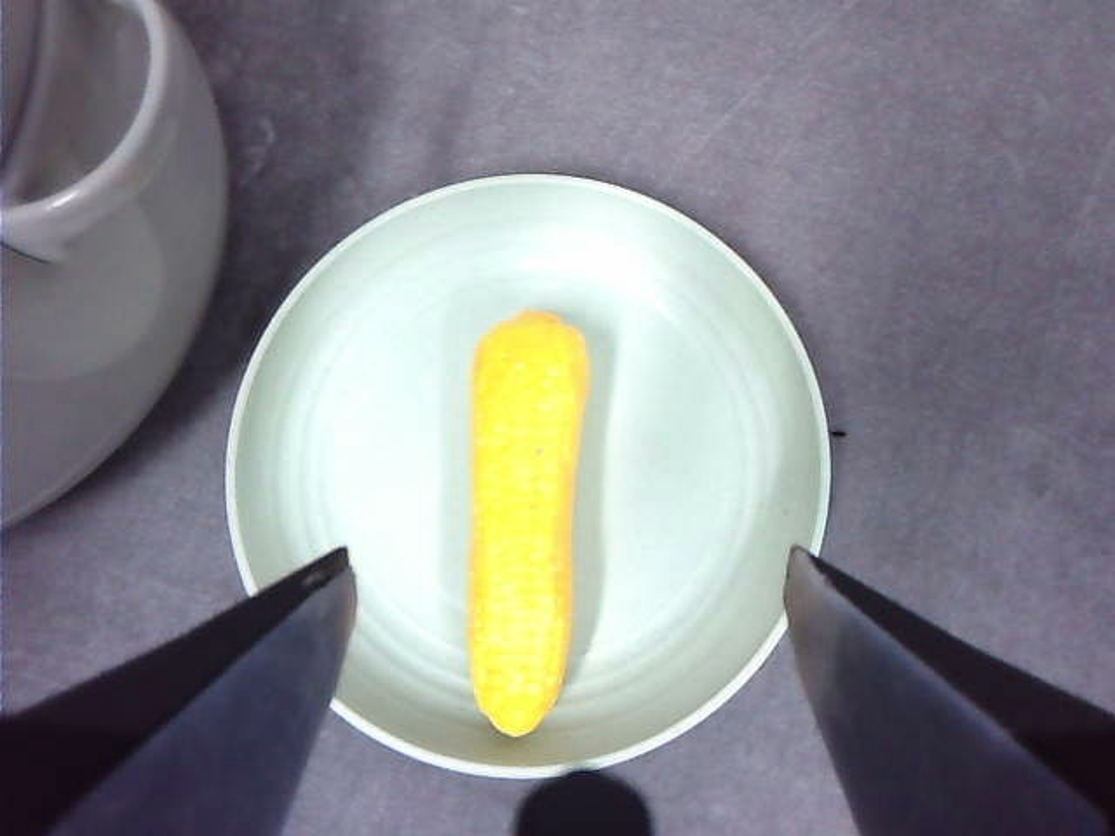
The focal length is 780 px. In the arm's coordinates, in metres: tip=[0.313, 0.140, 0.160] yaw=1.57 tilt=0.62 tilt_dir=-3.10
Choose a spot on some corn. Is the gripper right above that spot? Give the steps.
Corn: at (532, 357)
Spot straight below the gripper: (575, 590)
Error right in the image: about -0.015 m
Error up in the image: about 0.073 m
Image right, in the arm's axes = (cos(yaw), sin(yaw)) = (cos(1.57), sin(1.57)) = (0.001, 1.000)
Image up, in the arm's axes = (-sin(yaw), cos(yaw)) = (-1.000, 0.001)
Move = error right * image right + error up * image up = -0.015 * (0.001, 1.000) + 0.073 * (-1.000, 0.001) = (-0.073, -0.015) m
New position = tip + move = (0.313, 0.140) + (-0.073, -0.015) = (0.240, 0.125) m
Distance to move = sqrt((-0.073)^2 + (-0.015)^2) = 0.075 m
Lined up (within 0.02 m)? 0.075 >= 0.02, so no
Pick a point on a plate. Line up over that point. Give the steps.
Plate: at (702, 479)
Spot straight below the gripper: (575, 590)
Error right in the image: about 0.045 m
Error up in the image: about 0.040 m
Image right, in the arm's axes = (cos(yaw), sin(yaw)) = (cos(1.57), sin(1.57)) = (0.001, 1.000)
Image up, in the arm's axes = (-sin(yaw), cos(yaw)) = (-1.000, 0.001)
Move = error right * image right + error up * image up = 0.045 * (0.001, 1.000) + 0.040 * (-1.000, 0.001) = (-0.040, 0.045) m
New position = tip + move = (0.313, 0.140) + (-0.040, 0.045) = (0.273, 0.185) m
Distance to move = sqrt((-0.040)^2 + 0.045^2) = 0.060 m
Lined up already (within 0.02 m)? 0.060 >= 0.02, so no
